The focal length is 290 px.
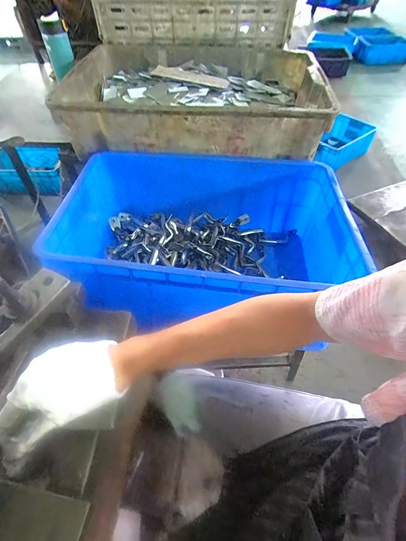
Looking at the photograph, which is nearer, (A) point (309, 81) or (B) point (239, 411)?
(B) point (239, 411)

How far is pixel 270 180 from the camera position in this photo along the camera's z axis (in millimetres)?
675

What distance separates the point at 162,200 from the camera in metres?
0.741

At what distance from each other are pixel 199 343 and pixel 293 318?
0.096 m

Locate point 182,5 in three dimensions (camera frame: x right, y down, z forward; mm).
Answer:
(-53, -696, 772)

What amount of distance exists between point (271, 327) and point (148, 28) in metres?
0.919

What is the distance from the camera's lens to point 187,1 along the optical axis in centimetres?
76.4

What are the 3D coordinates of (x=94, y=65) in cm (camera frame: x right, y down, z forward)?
(-28.1, -53.2, 76.3)

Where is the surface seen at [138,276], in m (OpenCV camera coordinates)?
(-0.097, 0.008, 0.444)

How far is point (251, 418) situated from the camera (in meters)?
0.470

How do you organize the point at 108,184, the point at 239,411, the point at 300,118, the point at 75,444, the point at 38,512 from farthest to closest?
the point at 108,184 > the point at 300,118 > the point at 239,411 > the point at 75,444 > the point at 38,512

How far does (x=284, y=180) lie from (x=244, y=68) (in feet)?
1.638

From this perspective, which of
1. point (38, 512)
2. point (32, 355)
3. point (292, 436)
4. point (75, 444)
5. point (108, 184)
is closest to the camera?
point (38, 512)

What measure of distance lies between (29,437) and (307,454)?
1.143ft

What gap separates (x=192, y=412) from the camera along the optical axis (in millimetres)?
526

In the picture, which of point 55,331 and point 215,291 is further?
point 215,291

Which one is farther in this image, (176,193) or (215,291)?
(176,193)

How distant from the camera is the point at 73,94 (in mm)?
662

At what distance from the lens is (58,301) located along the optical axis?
0.379 meters

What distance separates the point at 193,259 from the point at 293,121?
0.349 meters

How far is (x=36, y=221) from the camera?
65.91 inches

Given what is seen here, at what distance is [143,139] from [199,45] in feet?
1.346

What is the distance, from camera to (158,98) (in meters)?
0.756
